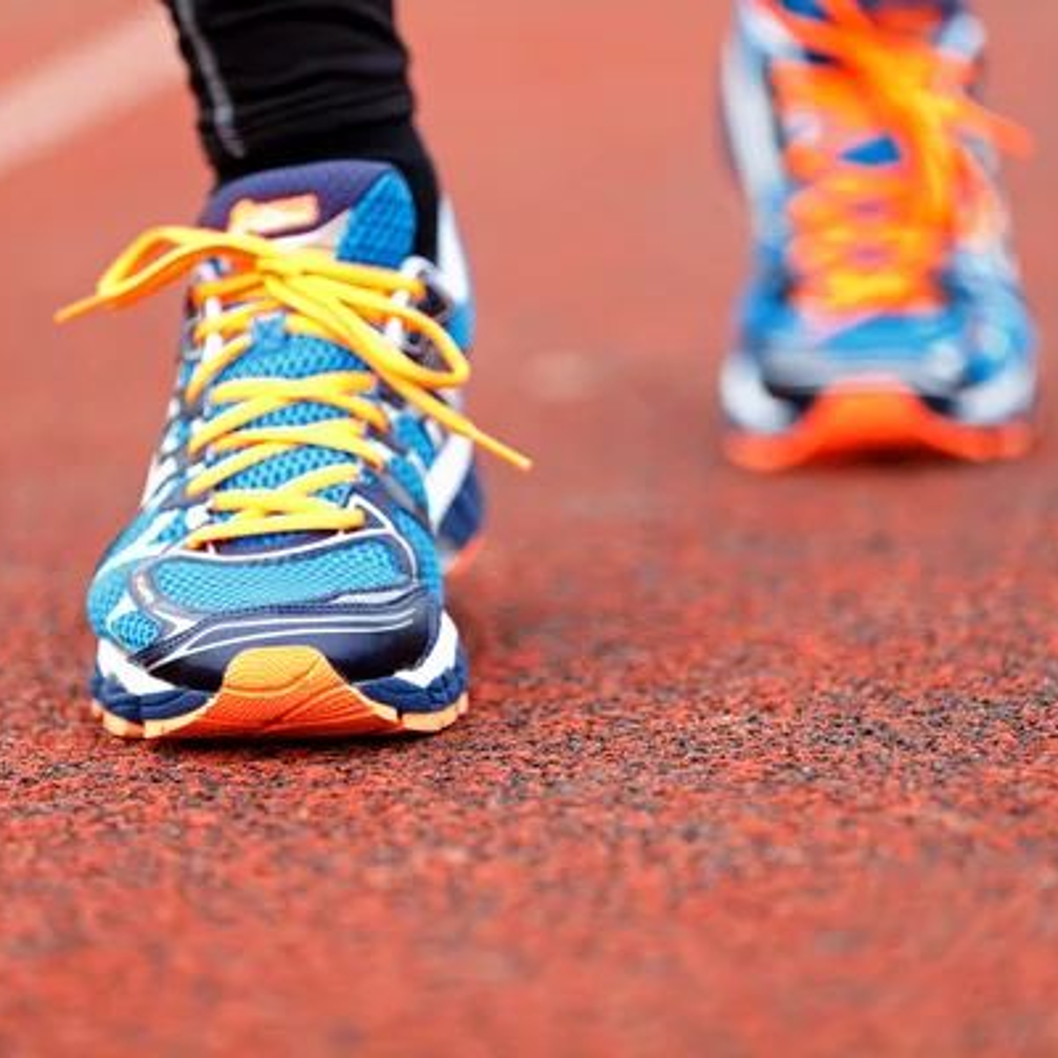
Operator: Set the gripper width for the shoelace bow @ 260,398: how wide is it? Tell me briefly.
Robot: Edge to edge, the shoelace bow @ 260,398 spans 141 mm.
Operator: Set the gripper width for the shoe tongue @ 273,353: how wide is it? Tell me briefly.
Robot: Edge to edge, the shoe tongue @ 273,353 spans 64 mm.
Operator: Set the gripper width for the blue running shoe @ 294,474: how wide is it? Tell me briefly.
Robot: Edge to edge, the blue running shoe @ 294,474 spans 113 mm.
